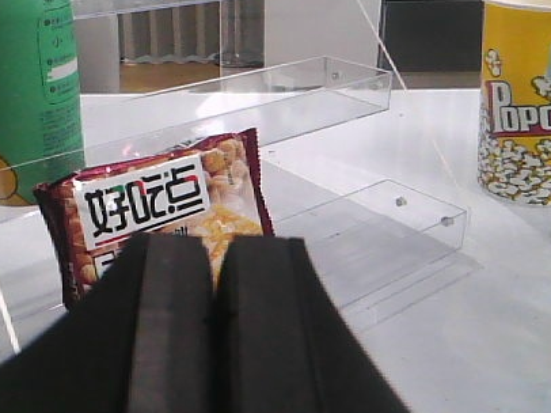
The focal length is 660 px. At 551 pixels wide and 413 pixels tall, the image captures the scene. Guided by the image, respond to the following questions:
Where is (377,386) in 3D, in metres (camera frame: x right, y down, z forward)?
(0.012, 0.021, 0.083)

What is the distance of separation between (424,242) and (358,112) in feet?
0.385

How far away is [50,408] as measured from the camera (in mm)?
69

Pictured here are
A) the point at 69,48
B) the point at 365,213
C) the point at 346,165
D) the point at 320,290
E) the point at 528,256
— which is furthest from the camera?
the point at 346,165

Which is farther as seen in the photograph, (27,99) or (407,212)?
(407,212)

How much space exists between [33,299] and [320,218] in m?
0.247

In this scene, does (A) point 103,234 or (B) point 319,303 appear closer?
(B) point 319,303

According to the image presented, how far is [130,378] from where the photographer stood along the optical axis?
3.08 inches

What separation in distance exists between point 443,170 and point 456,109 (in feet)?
0.677

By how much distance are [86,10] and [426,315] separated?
301 millimetres

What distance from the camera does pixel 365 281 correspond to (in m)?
0.499

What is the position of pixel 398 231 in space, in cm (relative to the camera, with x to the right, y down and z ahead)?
(10.1, 2.0, 56.9)

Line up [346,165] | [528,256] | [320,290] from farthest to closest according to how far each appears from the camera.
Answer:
[346,165], [528,256], [320,290]

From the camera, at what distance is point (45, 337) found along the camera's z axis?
0.081 meters

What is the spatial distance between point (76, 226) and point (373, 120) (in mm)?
544

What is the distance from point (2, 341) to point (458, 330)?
0.291 m

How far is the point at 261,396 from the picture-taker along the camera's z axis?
0.076 metres

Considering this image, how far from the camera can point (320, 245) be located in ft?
1.789

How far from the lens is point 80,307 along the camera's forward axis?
9.0 centimetres

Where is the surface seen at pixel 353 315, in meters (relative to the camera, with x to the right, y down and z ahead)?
(0.051, 0.072, 0.461)

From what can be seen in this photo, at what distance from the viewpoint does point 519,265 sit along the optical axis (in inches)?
20.68

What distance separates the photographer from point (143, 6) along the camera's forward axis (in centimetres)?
44.8

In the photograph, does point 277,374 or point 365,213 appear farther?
point 365,213
